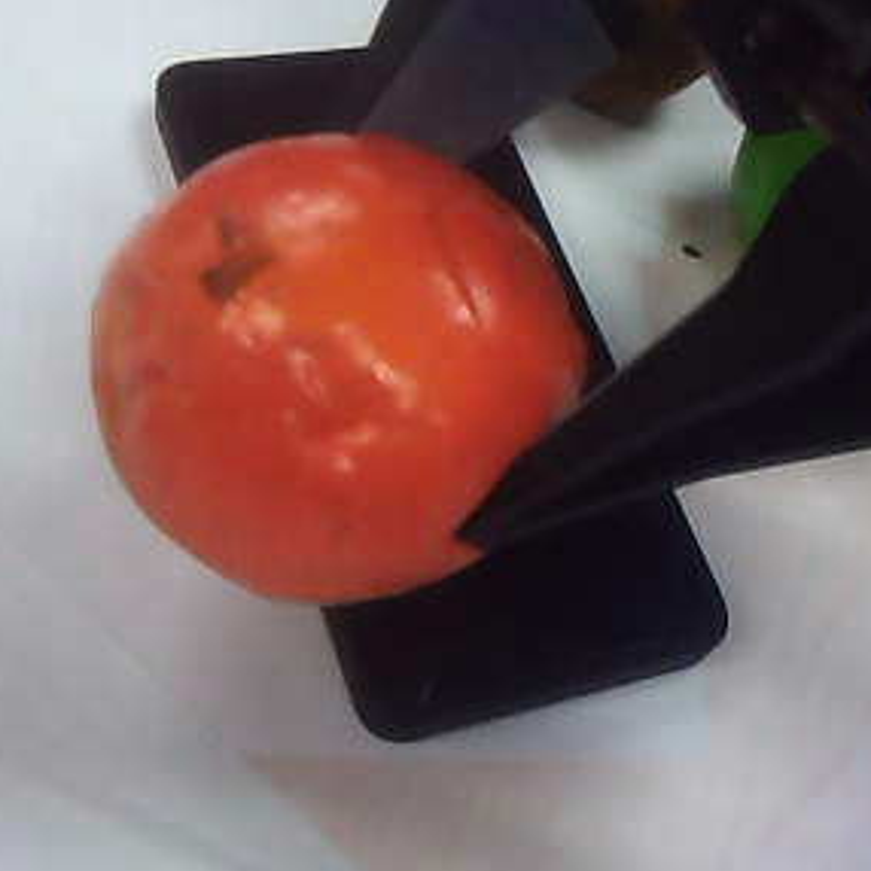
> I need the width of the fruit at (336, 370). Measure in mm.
Approximately 66mm.
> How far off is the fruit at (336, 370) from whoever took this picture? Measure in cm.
Its depth is about 19.2cm.
